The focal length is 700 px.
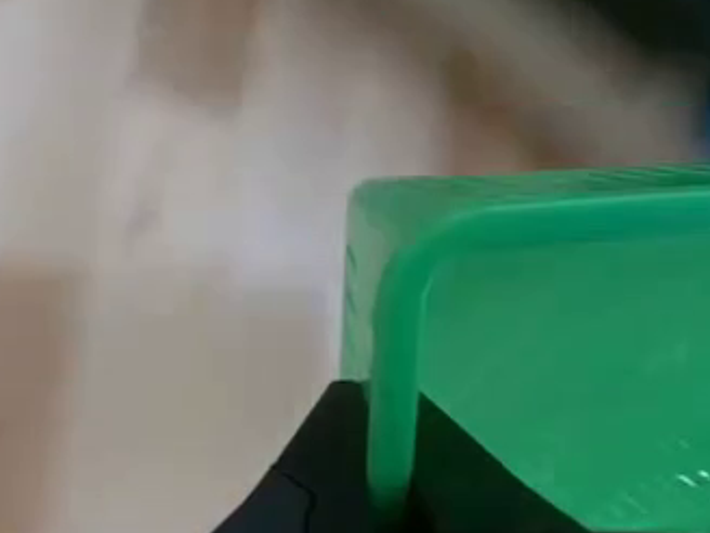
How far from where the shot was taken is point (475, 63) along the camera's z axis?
327mm

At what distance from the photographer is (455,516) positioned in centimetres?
6.5

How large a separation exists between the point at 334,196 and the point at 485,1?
3.75 inches

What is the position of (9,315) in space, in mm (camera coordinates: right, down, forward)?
(-122, 17, 235)

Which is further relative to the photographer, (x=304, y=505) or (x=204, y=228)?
(x=204, y=228)

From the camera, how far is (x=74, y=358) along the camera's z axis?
0.243m

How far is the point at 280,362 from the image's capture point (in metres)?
0.275

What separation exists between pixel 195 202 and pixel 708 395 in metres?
0.182

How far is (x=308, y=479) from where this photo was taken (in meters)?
0.070

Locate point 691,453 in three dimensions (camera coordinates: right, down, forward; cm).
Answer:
(7.6, 4.3, 16.5)

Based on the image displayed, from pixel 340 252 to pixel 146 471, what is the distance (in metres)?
0.115

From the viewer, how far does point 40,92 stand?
247mm

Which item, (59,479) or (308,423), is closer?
(308,423)

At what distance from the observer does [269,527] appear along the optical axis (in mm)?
60

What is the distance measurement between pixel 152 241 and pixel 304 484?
0.205 metres

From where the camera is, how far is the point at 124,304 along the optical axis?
25.2 centimetres

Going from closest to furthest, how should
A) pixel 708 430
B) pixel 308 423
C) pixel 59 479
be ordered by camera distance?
1. pixel 308 423
2. pixel 708 430
3. pixel 59 479

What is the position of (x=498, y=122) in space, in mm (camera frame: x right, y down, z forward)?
(64, -65, 329)

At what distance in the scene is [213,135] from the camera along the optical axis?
0.273m

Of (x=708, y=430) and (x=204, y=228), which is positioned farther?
(x=204, y=228)

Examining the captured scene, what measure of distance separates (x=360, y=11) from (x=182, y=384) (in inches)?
6.83

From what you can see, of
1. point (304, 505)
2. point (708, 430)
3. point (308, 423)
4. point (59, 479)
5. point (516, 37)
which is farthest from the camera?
point (516, 37)

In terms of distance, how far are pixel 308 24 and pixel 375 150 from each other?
0.193 feet
